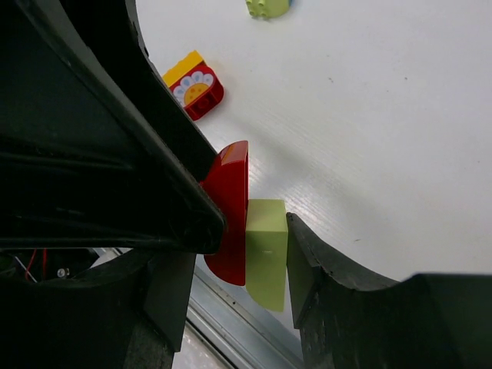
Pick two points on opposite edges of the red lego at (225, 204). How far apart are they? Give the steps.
Physical size ~ 6.2 cm
Opposite edges: (225, 148), (225, 280)
Apparent size = 280 - 148 = 132 px
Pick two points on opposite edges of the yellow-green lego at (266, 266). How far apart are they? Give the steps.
Physical size ~ 5.4 cm
Opposite edges: (266, 199), (266, 308)
Apparent size = 308 - 199 = 109 px
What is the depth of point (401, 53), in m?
0.33
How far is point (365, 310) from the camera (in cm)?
4.8
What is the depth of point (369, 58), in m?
0.33
